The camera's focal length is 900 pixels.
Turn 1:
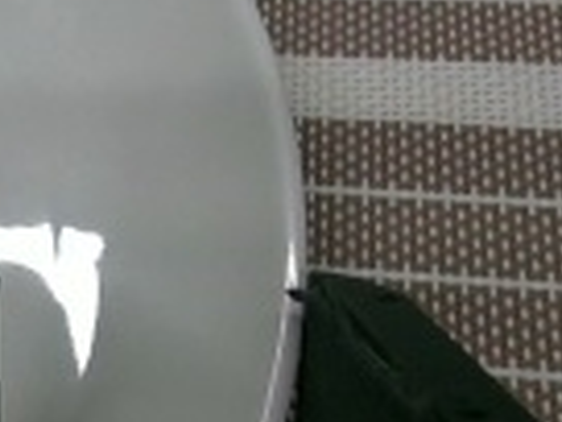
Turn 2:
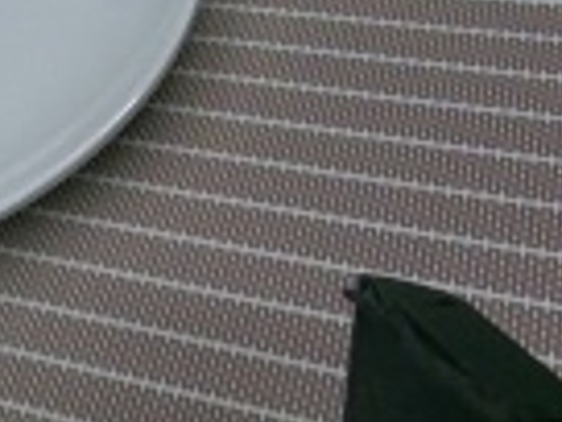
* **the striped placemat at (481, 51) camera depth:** 25 centimeters.
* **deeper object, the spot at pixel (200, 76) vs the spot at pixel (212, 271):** The spot at pixel (200, 76).
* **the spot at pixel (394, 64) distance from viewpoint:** 25 centimeters.
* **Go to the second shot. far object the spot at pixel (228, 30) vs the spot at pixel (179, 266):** The spot at pixel (228, 30).
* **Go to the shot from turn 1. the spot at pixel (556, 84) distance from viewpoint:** 15 centimeters.
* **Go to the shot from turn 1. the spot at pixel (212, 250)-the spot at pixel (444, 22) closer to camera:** The spot at pixel (212, 250).
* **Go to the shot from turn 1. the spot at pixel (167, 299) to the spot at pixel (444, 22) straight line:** 8 centimeters.
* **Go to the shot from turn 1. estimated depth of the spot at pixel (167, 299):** 10 centimeters.
